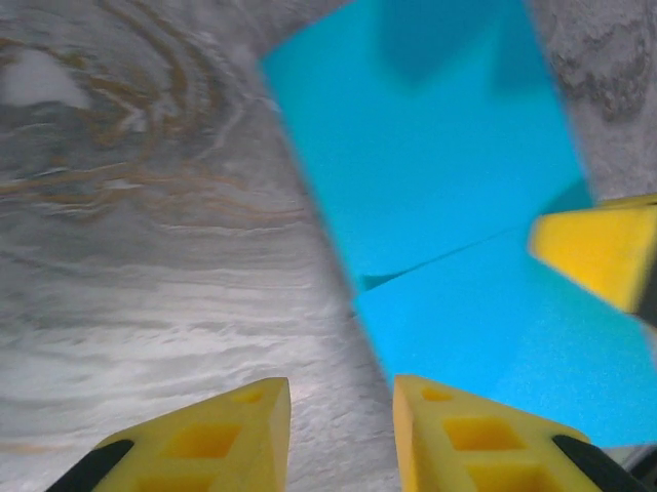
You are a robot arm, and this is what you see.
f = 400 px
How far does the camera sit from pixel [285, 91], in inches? 6.2 inches
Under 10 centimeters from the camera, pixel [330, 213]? No
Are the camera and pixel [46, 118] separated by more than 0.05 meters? Yes
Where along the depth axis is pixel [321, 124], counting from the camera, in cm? 15.8 centimeters
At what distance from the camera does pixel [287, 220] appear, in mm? 170 millimeters
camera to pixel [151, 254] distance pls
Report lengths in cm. 14.2 centimeters
